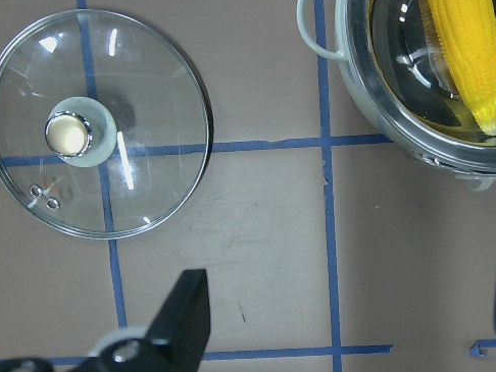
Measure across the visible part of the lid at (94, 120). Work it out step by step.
Actual size ≈ 23.9 cm
Edge pixels: (13, 39), (181, 207)
Apparent size = √((181 - 13)² + (207 - 39)²) = 238 px
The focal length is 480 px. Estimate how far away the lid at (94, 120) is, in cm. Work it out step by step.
Depth = focal length · actual size / apparent size = 480 · 23.9 / 238 = 48.2 cm
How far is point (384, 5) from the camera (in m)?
0.430
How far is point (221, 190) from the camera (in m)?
0.509
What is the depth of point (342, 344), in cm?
53.5
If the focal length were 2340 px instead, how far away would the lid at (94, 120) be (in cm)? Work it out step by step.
Depth = focal length · actual size / apparent size = 2340 · 23.9 / 238 = 235.0 cm
